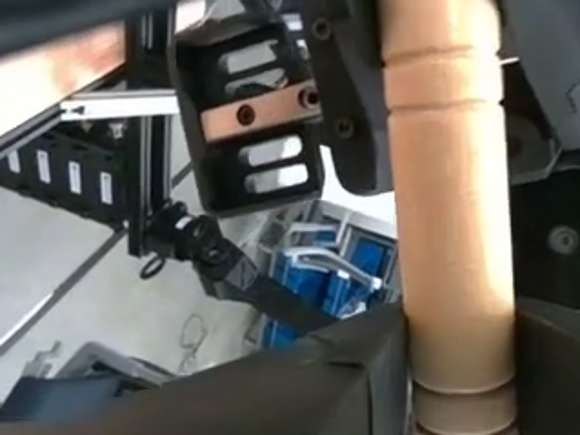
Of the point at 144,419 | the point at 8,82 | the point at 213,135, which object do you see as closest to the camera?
the point at 144,419

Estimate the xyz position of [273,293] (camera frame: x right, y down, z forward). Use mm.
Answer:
(-19, 106, 835)

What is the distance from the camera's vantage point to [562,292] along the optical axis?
0.150 meters

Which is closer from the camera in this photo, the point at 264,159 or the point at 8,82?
the point at 264,159

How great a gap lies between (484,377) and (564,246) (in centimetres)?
7.7

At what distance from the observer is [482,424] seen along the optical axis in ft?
0.292

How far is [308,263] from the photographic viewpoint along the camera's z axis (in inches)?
180.11

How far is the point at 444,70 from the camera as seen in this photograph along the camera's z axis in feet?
0.264

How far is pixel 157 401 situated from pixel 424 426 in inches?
2.20

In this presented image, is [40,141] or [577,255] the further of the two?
[40,141]

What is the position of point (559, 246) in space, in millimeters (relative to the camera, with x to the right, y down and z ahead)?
(73, 8, 150)

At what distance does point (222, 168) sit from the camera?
180 millimetres

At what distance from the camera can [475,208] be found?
8.4 centimetres

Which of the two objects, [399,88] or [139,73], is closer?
[399,88]

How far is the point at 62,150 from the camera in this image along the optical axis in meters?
0.727

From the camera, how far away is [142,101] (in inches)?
25.72

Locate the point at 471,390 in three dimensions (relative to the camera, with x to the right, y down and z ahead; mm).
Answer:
(28, 27, 88)

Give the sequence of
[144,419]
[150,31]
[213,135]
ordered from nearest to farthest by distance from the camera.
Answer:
1. [144,419]
2. [213,135]
3. [150,31]

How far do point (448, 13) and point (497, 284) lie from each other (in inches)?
1.59

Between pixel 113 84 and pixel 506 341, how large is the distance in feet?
2.159

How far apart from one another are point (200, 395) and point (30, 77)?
567 millimetres

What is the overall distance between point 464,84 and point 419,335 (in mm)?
39

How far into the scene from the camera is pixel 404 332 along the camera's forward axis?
0.089 metres
